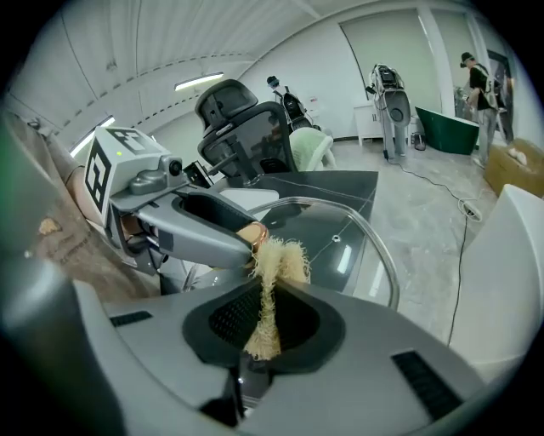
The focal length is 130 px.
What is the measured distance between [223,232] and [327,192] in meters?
0.22

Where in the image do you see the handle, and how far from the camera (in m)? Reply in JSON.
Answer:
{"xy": [254, 233], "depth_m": 0.124}

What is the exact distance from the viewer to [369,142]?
6.671ft

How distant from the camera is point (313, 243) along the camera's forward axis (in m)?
0.17

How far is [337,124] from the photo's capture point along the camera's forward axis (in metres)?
2.40

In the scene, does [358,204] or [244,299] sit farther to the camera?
[358,204]

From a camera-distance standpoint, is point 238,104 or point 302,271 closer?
point 302,271

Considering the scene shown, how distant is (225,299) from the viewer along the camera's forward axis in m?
0.06

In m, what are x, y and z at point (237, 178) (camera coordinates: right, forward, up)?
(-0.162, 0.617, 0.184)

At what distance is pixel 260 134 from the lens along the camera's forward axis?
566mm

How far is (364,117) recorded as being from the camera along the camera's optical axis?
1.71 meters

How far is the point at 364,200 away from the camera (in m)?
0.18

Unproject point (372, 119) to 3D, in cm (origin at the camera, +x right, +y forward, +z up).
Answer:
(187.2, 163.3, 173.8)

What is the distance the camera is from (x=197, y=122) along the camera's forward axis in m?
3.35

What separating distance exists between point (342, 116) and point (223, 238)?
348.6 centimetres

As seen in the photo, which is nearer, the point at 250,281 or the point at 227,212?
the point at 250,281

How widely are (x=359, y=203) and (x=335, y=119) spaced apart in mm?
3330

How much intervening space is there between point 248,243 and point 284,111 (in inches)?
24.91
